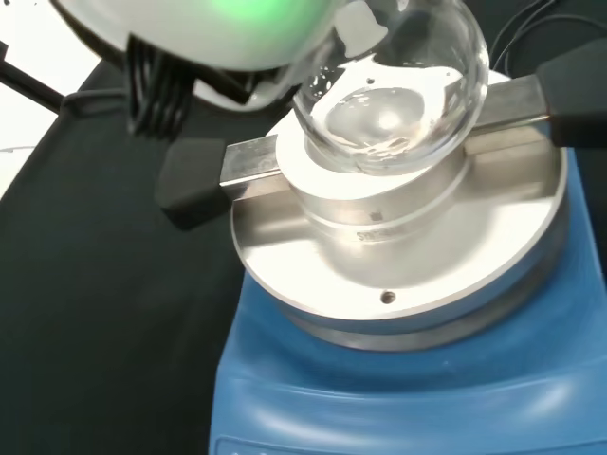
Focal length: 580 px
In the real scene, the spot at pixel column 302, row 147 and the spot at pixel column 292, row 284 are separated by 2.2 in, point to point.
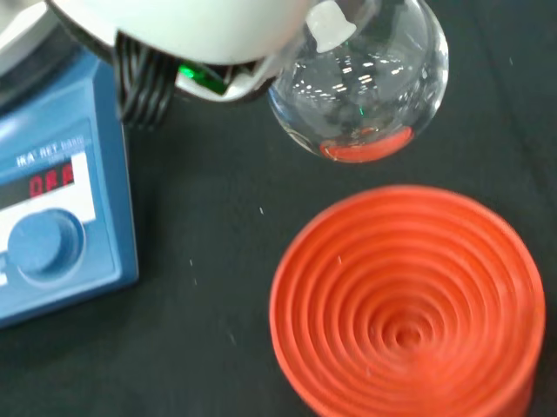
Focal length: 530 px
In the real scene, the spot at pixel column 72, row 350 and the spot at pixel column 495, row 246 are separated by 8.4 in, point to point.
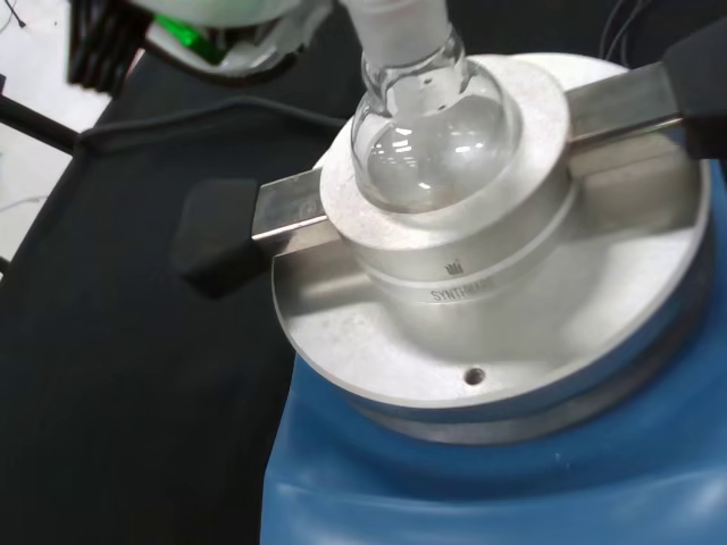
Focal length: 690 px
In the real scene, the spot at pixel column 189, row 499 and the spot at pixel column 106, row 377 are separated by 4.2 in, point to point.
